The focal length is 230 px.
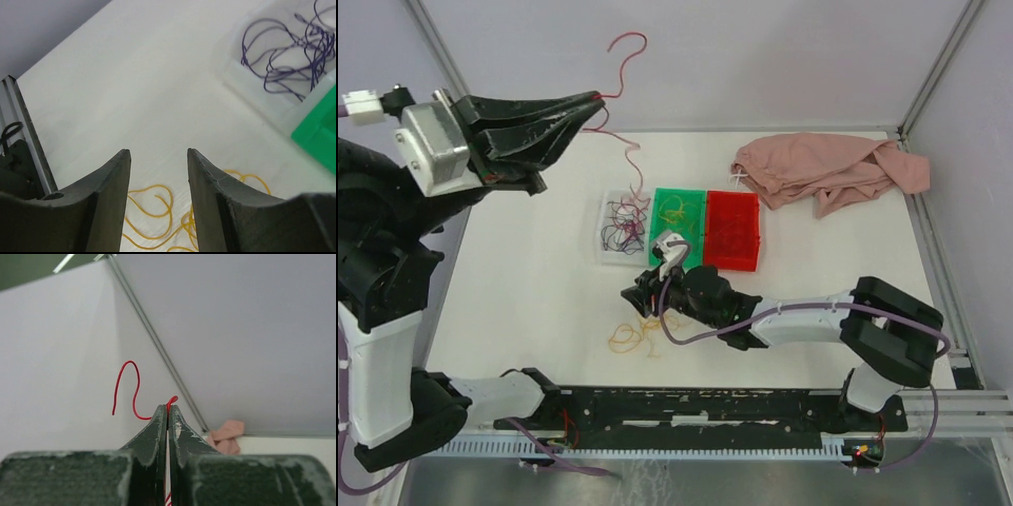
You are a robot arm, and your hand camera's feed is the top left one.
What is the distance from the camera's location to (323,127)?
206 mm

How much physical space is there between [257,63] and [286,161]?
128 mm

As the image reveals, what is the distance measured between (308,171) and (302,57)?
0.142 m

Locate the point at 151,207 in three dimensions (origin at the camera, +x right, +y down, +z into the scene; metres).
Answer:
(-0.020, 0.097, 0.271)

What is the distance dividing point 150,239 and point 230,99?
0.649 ft

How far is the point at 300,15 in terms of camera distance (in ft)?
0.928

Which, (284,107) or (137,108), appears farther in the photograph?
(137,108)

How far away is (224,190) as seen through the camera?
0.262 feet

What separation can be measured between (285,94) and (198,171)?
171 millimetres

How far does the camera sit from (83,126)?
0.365m

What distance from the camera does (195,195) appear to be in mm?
103

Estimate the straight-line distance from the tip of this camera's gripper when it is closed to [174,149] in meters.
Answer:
0.147

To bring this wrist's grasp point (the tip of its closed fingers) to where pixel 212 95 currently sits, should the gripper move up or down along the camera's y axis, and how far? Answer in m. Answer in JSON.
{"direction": "up", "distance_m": 0.058}

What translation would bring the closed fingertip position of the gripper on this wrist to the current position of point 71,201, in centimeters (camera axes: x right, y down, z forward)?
(-1.9, 0.3, -8.9)

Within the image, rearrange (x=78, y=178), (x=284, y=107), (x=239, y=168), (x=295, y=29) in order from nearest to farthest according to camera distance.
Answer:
(x=284, y=107) → (x=239, y=168) → (x=295, y=29) → (x=78, y=178)

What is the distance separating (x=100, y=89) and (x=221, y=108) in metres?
0.213

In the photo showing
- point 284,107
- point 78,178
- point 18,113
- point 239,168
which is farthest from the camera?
point 18,113

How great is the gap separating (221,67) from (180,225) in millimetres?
195

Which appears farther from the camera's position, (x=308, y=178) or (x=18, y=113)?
(x=18, y=113)

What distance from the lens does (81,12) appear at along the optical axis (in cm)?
52.2

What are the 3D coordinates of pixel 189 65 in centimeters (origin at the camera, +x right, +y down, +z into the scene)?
(3.3, -9.3, 34.9)

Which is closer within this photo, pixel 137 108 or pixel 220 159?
pixel 220 159

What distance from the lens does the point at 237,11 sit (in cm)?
36.8

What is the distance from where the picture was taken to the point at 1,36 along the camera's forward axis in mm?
460

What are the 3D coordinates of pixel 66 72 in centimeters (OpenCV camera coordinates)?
(-20.2, -10.7, 44.2)

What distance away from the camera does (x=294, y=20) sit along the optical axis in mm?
280

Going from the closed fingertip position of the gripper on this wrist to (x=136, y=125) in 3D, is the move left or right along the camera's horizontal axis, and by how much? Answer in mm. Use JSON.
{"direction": "left", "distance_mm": 39}
